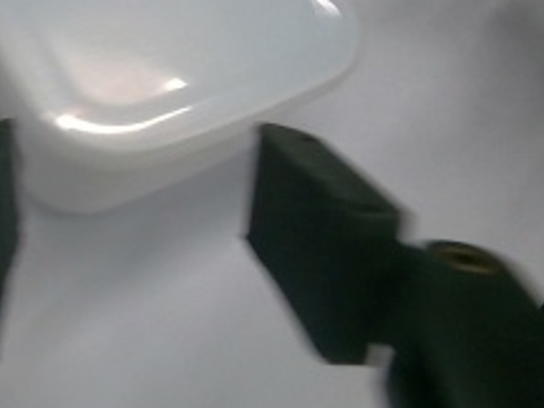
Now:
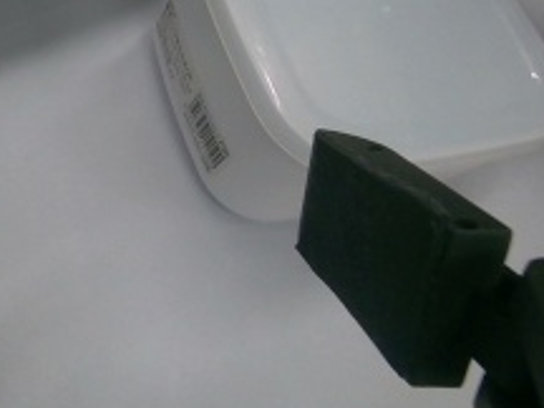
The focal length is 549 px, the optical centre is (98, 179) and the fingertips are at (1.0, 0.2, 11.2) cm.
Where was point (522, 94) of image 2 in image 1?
[317, 32]
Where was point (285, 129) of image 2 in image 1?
[67, 139]
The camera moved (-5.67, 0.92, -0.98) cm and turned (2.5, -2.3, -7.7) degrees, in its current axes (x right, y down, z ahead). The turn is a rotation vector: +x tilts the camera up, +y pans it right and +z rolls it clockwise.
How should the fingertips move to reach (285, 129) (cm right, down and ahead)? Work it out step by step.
Same point in image 1: (67, 139)
Lens distortion: small
Corrected for the turn = (67, 139) rotated by (-2.5, 2.3, 7.7) degrees = (93, 161)
Disparity in x = 93 − 285 = -192 px
Pixels from centre = 93 − 98 = -5 px
Depth = (focal length × move right − pixels from centre × move ahead) / disparity = (549 × (-5.67) − (-5) × (-0.98)) / (-192) = (-3112.83 − 4.9) / (-192) = -3117.73 / (-192) = 16.2 cm
Right of the camera = (x − centre x) × depth / focal length = (285 − 98) × 16.2 / 549 = 5.5 cm
Down from the camera = (y − centre y) × depth / focal length = (129 − 179) × 16.2 / 549 = -1.5 cm
Offset = (right, down, depth) − fingertips = (5.5, -1.5, 16.2) − (1.0, 0.2, 11.2) = (4.5, -1.7, 5.0) cm
Between the fingers? no
